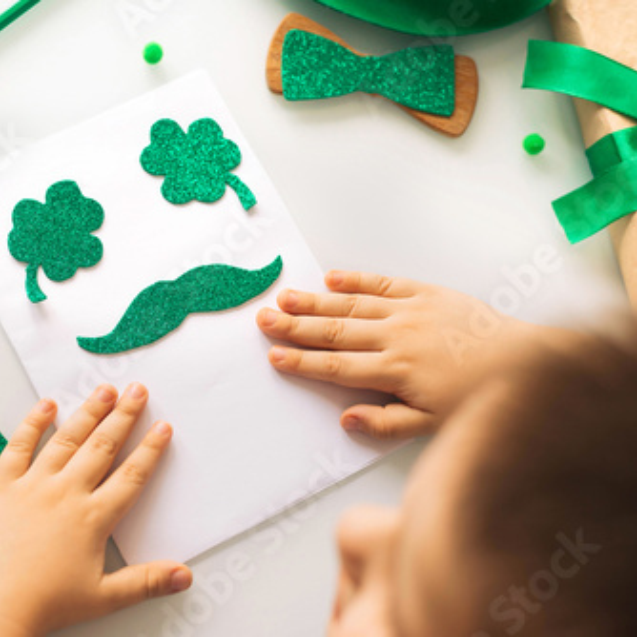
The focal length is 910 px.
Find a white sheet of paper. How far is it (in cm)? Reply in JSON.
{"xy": [199, 359], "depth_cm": 44.3}
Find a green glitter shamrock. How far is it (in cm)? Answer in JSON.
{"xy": [56, 235], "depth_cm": 44.8}
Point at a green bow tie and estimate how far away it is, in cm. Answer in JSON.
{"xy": [369, 73], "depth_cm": 47.3}
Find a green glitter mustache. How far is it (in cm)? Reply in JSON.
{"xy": [182, 304], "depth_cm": 44.6}
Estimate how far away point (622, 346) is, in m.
0.291
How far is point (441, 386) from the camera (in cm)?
43.3
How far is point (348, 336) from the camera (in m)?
0.442
